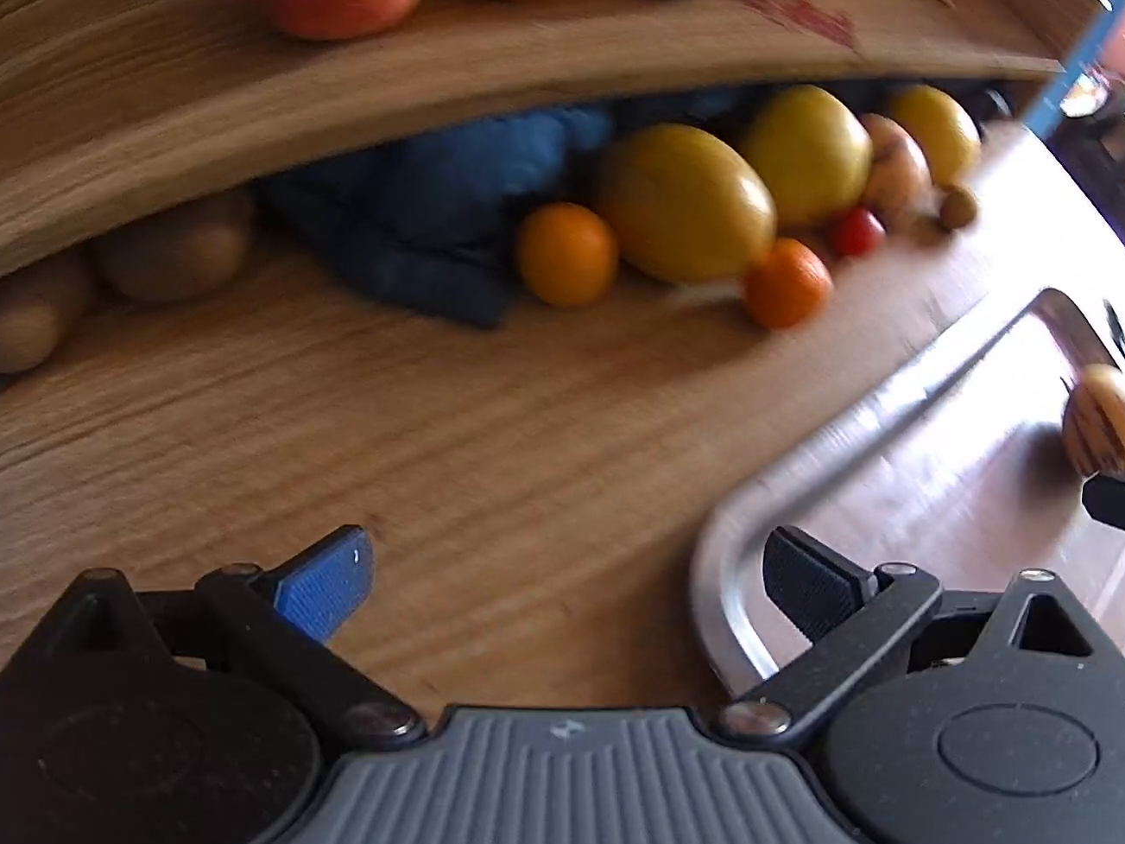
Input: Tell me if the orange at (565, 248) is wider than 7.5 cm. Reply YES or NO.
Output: NO
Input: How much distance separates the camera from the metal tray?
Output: 22.0 cm
